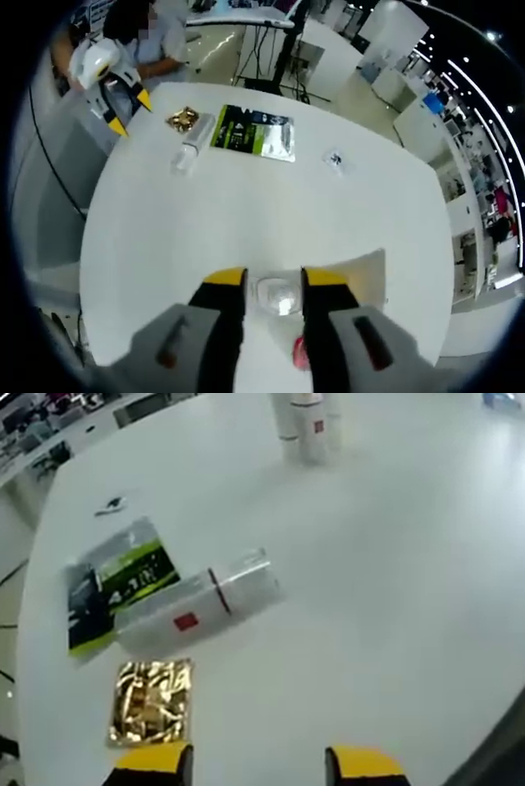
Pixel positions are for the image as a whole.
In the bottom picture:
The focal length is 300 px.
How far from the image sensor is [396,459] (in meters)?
0.33

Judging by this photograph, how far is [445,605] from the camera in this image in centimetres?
18.0

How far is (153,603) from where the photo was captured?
0.633ft

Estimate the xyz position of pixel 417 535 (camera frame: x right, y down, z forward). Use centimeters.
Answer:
(13.5, -5.0, 22.9)

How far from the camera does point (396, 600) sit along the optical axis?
191 millimetres

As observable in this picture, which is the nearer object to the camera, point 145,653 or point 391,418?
point 145,653

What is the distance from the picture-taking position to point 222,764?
142 millimetres

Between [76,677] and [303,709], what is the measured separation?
0.18 metres

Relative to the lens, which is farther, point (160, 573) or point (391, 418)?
point (391, 418)

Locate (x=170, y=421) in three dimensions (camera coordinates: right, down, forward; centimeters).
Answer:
(-25.0, -46.7, 68.5)

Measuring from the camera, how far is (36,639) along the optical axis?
0.783 feet

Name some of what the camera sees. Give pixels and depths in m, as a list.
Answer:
- white table (428, 558): 0.210 m
- gold foil packet (149, 703): 0.172 m
- red label (186, 622): 0.193 m
- small wrapper (111, 506): 0.384 m

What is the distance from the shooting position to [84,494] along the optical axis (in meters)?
0.46

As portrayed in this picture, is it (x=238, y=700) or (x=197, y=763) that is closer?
(x=197, y=763)

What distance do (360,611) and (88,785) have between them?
0.733 feet

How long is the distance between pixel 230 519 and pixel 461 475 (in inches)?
11.40

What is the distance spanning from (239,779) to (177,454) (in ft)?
1.62

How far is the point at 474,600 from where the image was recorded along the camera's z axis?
17.7 cm
